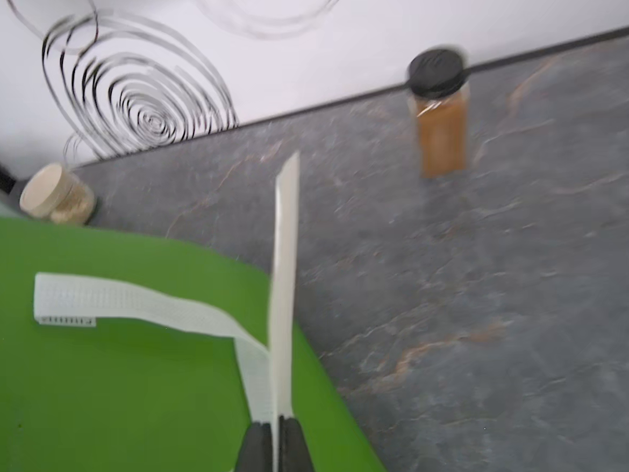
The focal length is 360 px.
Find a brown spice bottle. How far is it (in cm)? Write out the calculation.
Position in the image: (442, 129)
Edge pixels: (434, 47), (445, 174)
Span in pixels = √((445 - 434)² + (174 - 47)²) = 127 px
Physical span ≈ 10.6 cm
Depth = focal length · physical span / span in pixels = 360 · 10.6 / 127 = 30.0 cm
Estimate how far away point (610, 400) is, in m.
0.228
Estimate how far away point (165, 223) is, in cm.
49.1
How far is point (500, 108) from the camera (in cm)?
36.0
